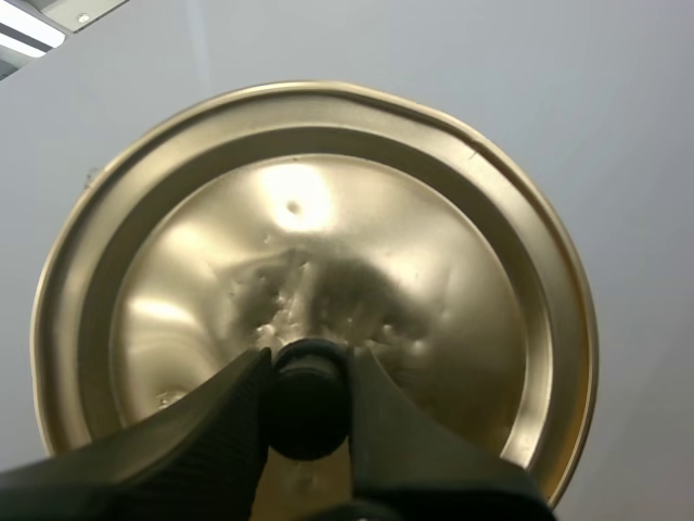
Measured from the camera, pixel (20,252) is 30.6 cm away.
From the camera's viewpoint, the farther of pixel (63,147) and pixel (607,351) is pixel (607,351).
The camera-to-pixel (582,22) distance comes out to 33.1 cm.
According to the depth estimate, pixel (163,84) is 29.5 cm from the camera.
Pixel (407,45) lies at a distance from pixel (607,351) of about 34.1 cm.
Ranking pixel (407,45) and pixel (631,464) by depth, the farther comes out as pixel (631,464).
